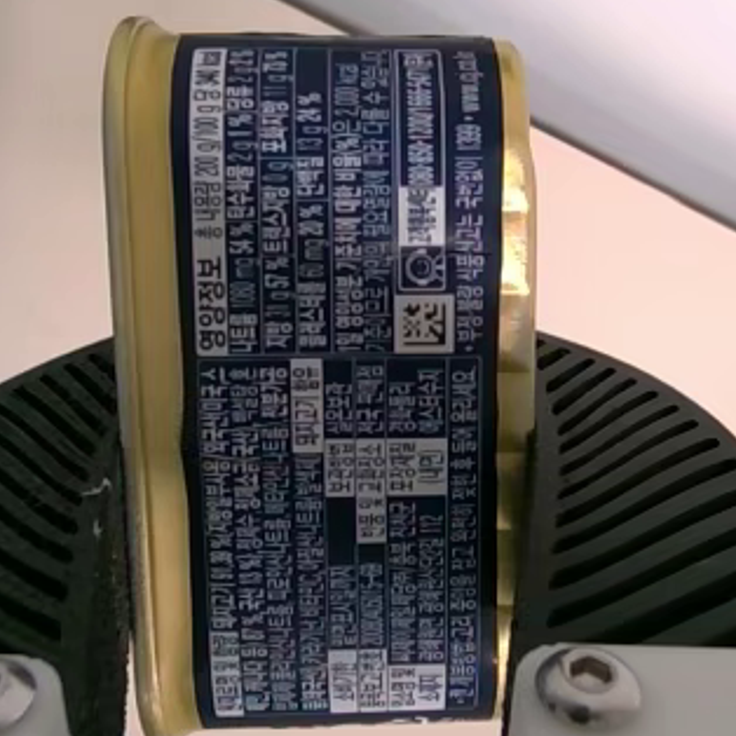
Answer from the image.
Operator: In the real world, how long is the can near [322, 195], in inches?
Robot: close to 3.2 in
